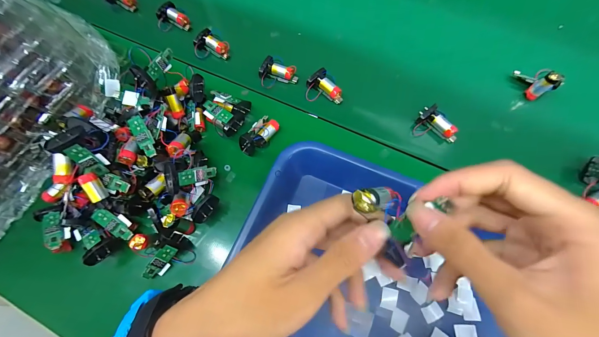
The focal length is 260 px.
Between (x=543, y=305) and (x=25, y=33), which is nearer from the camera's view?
(x=543, y=305)

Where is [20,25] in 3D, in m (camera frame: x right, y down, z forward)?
(-0.238, -0.122, 0.226)

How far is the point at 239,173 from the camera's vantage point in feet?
1.065

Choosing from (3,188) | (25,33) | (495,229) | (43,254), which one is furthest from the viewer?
(43,254)

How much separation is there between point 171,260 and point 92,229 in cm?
8.5

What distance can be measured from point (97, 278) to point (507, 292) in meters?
0.464

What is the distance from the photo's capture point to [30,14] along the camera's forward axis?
0.233 metres

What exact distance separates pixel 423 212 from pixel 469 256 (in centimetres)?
3.1

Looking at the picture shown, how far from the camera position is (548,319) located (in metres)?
0.113

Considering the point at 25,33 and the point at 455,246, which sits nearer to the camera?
the point at 455,246

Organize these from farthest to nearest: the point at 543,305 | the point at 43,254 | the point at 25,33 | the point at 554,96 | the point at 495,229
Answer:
1. the point at 554,96
2. the point at 43,254
3. the point at 25,33
4. the point at 495,229
5. the point at 543,305

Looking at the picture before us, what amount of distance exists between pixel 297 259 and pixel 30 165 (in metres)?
0.341

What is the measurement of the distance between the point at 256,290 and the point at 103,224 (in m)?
0.218

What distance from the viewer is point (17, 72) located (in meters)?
0.240

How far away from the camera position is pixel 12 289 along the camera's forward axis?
0.297 metres

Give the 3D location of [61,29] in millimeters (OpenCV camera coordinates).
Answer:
(-243, -143, 271)

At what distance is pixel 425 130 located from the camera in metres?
0.343

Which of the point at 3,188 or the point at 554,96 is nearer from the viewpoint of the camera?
the point at 3,188

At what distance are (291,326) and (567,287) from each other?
5.22 inches

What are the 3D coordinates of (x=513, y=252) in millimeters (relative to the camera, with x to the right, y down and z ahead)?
(131, 51, 162)

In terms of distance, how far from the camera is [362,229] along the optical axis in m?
0.159

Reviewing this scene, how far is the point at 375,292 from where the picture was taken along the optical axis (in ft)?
0.883

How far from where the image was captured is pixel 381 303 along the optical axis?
0.873 feet
